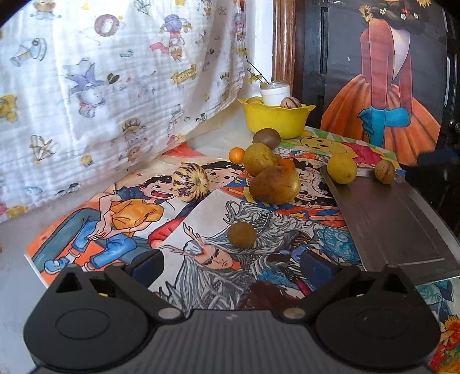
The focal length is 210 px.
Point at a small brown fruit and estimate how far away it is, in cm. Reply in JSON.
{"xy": [241, 234], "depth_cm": 20.9}
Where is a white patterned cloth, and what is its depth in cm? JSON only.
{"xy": [103, 83], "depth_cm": 19.4}
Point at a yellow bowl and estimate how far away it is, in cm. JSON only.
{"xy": [288, 122], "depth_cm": 50.2}
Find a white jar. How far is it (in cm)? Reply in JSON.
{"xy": [273, 92], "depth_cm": 49.1}
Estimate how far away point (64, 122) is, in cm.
17.0
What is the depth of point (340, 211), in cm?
27.9
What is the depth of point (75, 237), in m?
0.202
